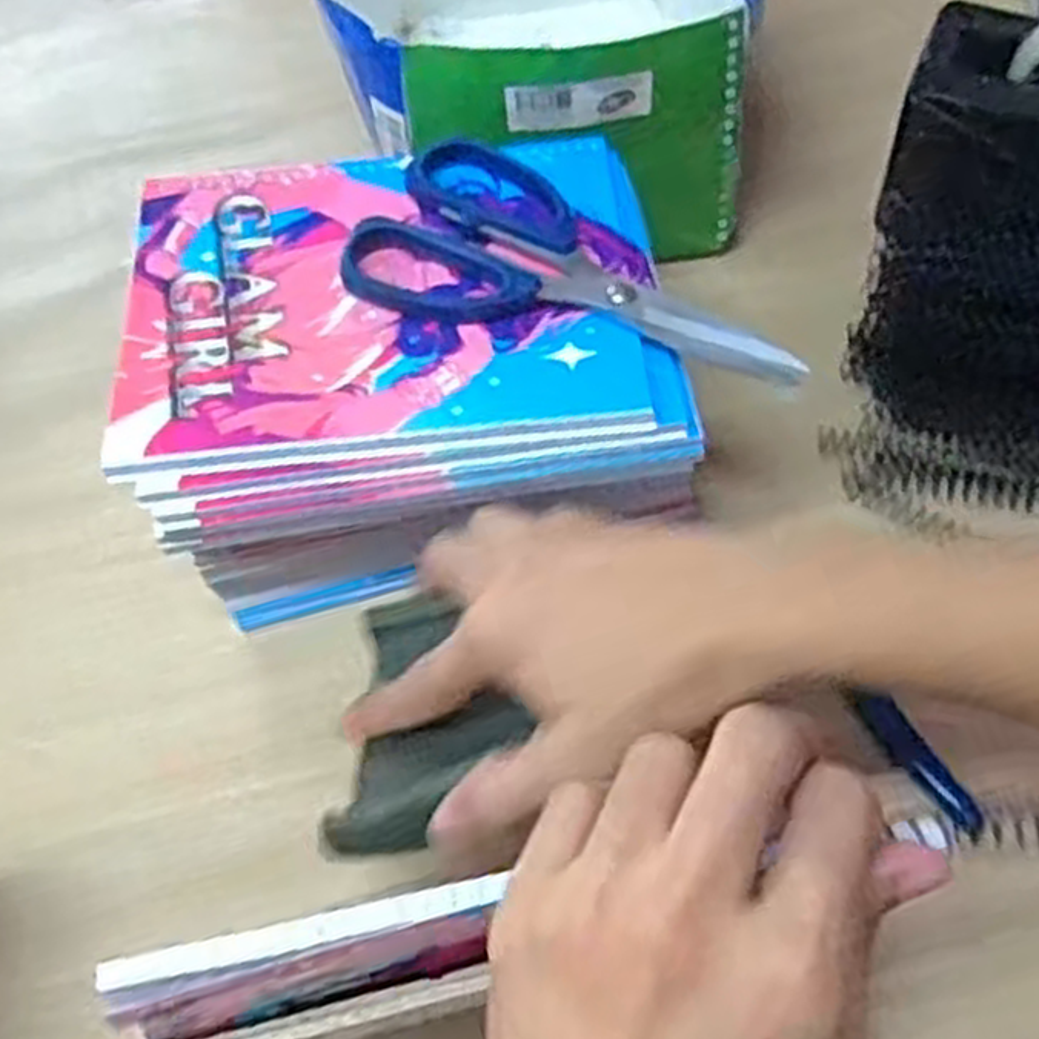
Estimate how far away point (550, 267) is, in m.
0.453
